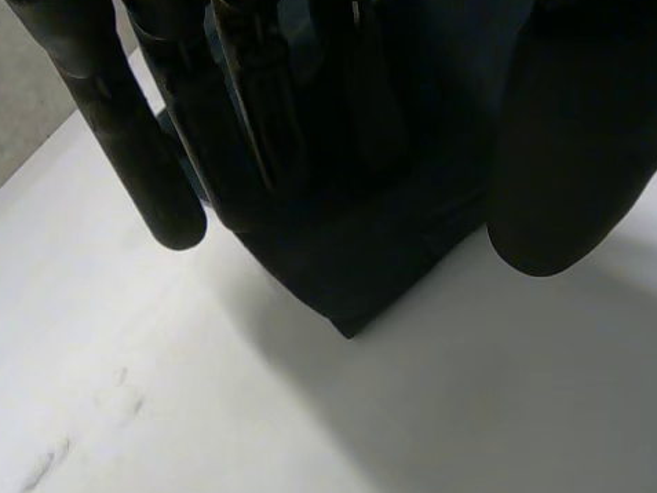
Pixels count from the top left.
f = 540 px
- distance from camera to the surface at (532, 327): 12.9 cm
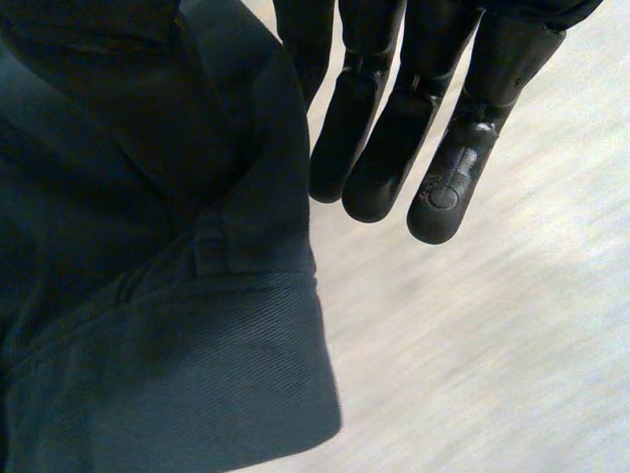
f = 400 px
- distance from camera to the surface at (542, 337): 41.5 cm
